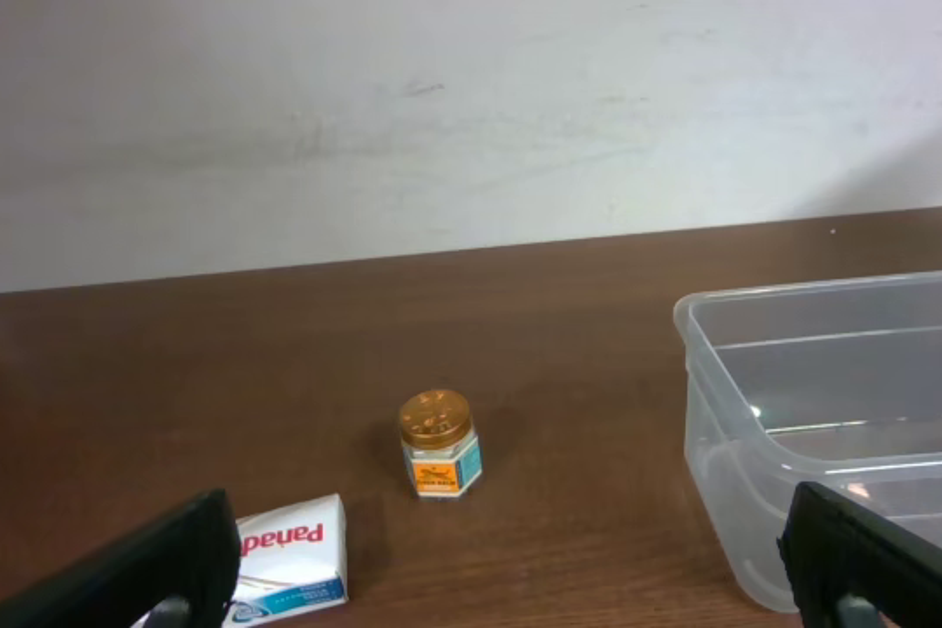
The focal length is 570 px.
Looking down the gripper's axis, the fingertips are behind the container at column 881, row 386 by 20.5 centimeters.
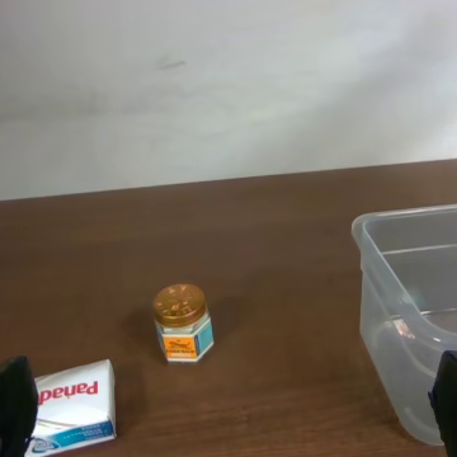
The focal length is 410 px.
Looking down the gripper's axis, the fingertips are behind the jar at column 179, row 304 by 17.3 centimeters.
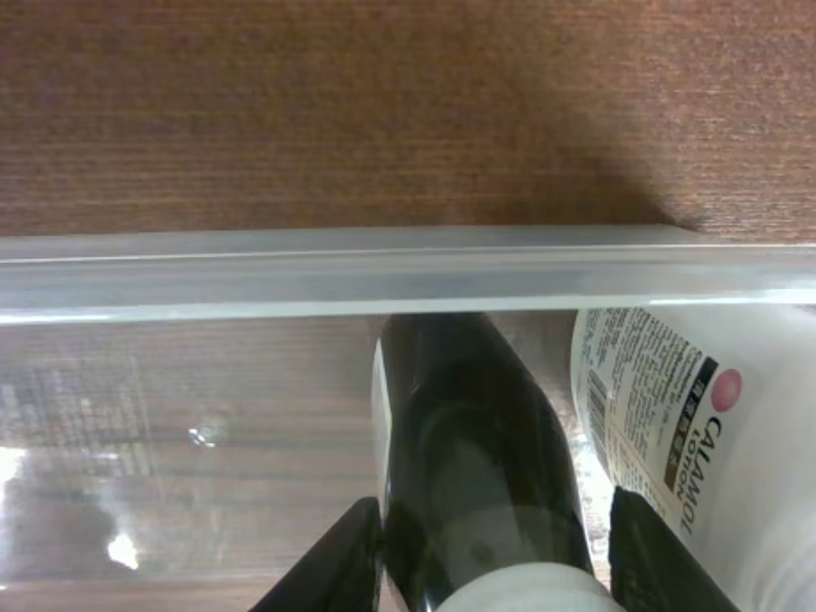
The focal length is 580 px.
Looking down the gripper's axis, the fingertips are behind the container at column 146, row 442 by 7.1 centimeters.
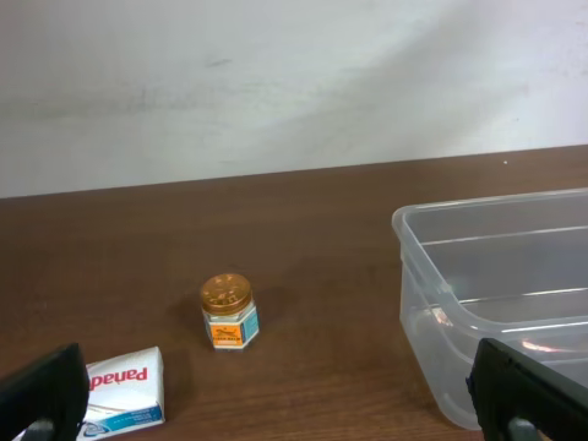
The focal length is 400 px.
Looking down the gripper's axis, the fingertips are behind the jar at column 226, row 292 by 17.4 centimeters.
